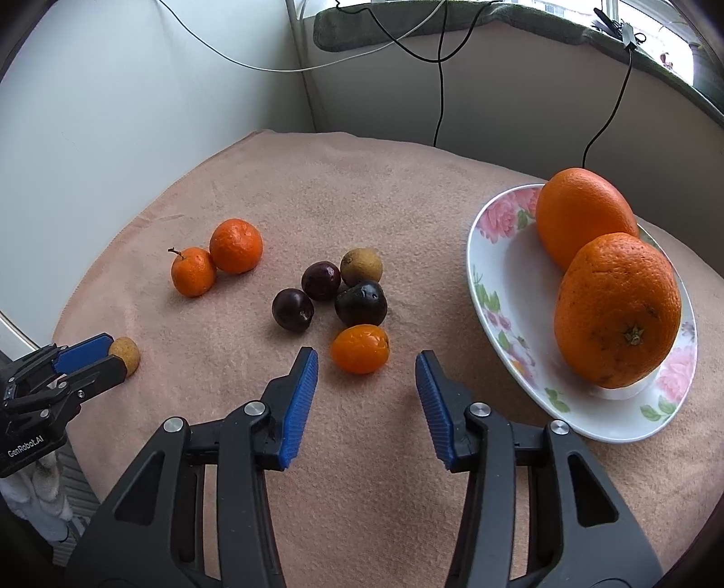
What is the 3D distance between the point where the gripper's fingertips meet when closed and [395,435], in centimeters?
3.8

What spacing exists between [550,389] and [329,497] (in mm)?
108

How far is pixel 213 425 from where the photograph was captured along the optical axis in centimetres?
7.0

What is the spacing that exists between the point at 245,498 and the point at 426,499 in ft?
0.28

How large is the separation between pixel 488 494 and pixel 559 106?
16.45 inches

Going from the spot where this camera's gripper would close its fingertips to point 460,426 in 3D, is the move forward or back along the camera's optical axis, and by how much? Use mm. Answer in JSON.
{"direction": "back", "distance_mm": 60}

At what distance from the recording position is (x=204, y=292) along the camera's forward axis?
0.602 ft

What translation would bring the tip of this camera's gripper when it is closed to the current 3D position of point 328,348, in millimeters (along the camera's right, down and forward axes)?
(-20, -2, 19)

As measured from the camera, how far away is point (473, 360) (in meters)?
0.13

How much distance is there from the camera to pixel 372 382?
13.3 centimetres

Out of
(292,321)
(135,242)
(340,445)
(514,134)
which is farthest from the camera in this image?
(514,134)

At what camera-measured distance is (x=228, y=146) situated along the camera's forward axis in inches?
14.26

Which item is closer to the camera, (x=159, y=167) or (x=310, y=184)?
(x=310, y=184)

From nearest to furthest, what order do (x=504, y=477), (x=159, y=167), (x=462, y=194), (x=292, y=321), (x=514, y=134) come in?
(x=504, y=477) → (x=292, y=321) → (x=462, y=194) → (x=159, y=167) → (x=514, y=134)

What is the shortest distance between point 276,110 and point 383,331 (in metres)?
0.46

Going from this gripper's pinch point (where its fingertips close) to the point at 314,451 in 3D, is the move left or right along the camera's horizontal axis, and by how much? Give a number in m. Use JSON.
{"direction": "left", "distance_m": 0.024}

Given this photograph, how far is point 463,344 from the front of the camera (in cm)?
14.0

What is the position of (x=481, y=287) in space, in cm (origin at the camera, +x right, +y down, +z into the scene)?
(5.6, 0.1, 12.5)

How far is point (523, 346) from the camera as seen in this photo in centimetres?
11.2

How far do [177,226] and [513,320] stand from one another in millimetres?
319

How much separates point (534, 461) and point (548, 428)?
0.01 meters

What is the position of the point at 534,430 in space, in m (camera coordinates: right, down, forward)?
(0.054, 0.046, 0.067)

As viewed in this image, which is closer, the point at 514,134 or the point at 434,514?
the point at 434,514

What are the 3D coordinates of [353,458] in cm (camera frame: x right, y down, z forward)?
(-0.5, 7.8, 10.9)

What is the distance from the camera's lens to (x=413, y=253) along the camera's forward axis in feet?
0.60

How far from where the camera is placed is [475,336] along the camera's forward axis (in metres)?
0.14
